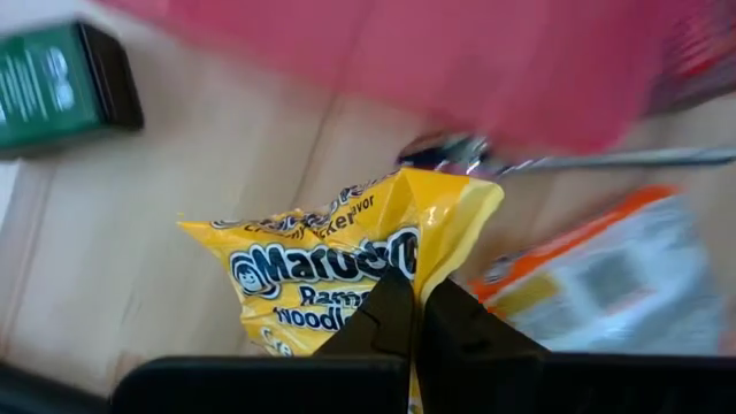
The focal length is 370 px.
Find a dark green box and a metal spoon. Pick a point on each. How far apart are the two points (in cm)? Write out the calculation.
Dark green box: at (63, 75), depth ~ 19.0 cm
Metal spoon: at (552, 160), depth ~ 22.1 cm
Offset across the image ~ 26.9 cm
Depth offset = 22.1 - 19.0 = 3.1 cm
Distance = sqrt(offset across the image**2 + depth offset**2) = sqrt(26.9**2 + 3.1**2) = 27.1 cm
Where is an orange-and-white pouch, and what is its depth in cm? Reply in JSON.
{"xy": [604, 270], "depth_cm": 18.9}
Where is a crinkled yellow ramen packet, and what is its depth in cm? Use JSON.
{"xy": [334, 270], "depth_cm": 11.2}
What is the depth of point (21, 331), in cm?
23.6
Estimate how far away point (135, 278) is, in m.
0.231
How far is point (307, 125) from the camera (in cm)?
22.1
